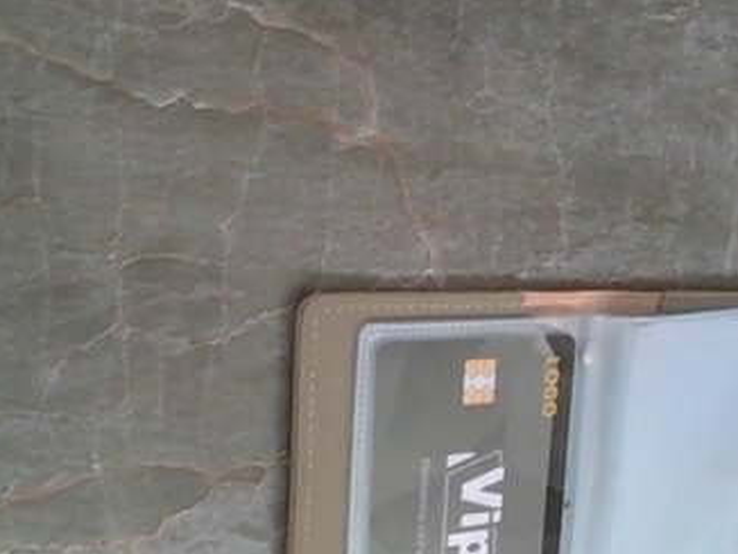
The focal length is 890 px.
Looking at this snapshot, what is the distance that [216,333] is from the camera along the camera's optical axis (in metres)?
0.192

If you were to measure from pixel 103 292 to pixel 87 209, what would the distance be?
0.017m

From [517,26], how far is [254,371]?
10.1 cm

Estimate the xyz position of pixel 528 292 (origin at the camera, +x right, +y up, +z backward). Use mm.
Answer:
(40, -4, -221)

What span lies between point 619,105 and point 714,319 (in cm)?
6.2

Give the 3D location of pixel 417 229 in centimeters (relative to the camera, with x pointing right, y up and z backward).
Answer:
(1.1, 1.1, -20.8)

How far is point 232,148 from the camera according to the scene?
0.615 feet

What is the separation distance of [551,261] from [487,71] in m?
0.050

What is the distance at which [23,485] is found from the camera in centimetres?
17.9

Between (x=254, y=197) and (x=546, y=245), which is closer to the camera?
(x=254, y=197)

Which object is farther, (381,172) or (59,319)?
(381,172)

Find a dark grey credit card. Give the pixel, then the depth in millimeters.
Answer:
(467, 509), 214 millimeters

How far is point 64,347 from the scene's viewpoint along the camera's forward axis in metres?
0.179

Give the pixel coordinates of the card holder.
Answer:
(320, 509)

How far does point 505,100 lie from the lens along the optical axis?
0.213 m

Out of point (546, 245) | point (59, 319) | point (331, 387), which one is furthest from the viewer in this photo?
point (546, 245)

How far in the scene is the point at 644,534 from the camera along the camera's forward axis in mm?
234

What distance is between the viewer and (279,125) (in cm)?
19.1

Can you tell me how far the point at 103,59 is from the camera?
17.5 cm
